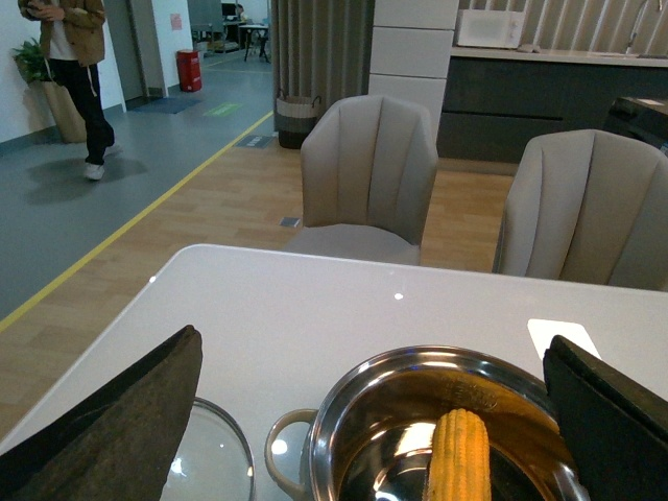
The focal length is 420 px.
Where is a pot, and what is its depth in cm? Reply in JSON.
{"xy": [367, 444], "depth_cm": 38.3}
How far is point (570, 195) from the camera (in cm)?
110.0
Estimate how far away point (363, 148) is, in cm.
143.5
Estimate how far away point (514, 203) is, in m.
1.08
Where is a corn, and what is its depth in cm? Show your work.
Position in the image: (460, 444)
Endpoints: (432, 455), (488, 455)
Size in the image = 488 - 432 = 56 px
Physical size ≈ 4.5 cm
Distance from the camera = focal length × physical size / size in the image = 420 × 4.5 / 56 = 33.8 cm
